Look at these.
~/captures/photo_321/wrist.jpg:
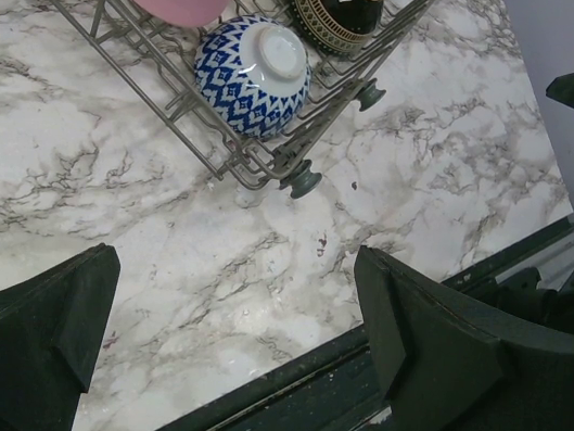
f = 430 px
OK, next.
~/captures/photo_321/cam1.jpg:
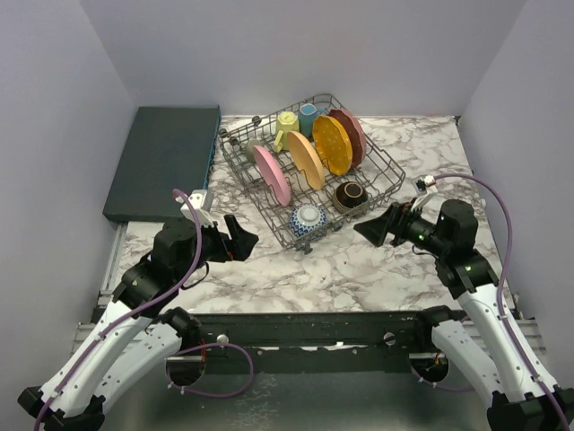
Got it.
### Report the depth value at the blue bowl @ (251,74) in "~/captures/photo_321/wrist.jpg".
356 mm

